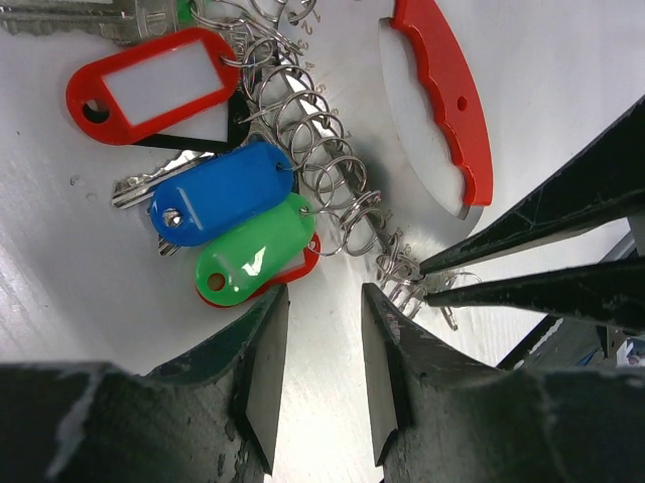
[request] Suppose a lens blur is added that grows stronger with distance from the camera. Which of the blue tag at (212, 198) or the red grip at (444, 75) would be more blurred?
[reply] the red grip
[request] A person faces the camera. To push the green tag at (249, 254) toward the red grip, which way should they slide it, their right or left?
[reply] left
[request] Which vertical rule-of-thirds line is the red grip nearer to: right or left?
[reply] right
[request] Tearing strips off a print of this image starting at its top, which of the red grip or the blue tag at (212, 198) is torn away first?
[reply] the red grip
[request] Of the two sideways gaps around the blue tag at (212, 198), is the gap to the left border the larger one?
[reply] no
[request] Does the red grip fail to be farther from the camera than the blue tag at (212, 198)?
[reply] no
